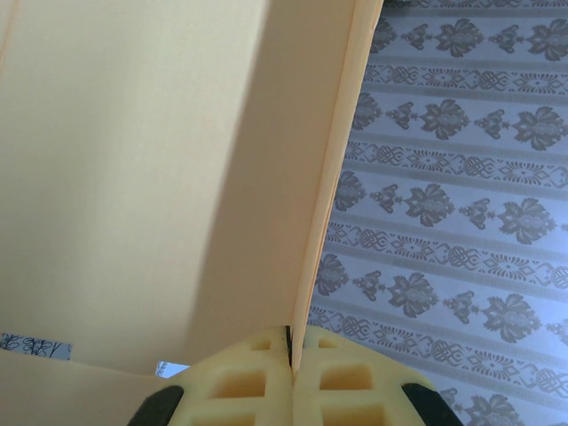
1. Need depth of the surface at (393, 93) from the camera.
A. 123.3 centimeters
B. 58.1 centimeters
B.
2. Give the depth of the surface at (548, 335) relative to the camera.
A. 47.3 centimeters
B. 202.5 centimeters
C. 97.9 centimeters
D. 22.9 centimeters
A.
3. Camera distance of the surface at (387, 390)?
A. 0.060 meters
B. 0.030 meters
A.
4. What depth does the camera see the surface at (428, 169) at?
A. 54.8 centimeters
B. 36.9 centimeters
A.
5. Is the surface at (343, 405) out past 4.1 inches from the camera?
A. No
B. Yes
A.
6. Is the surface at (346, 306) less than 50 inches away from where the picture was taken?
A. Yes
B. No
A.
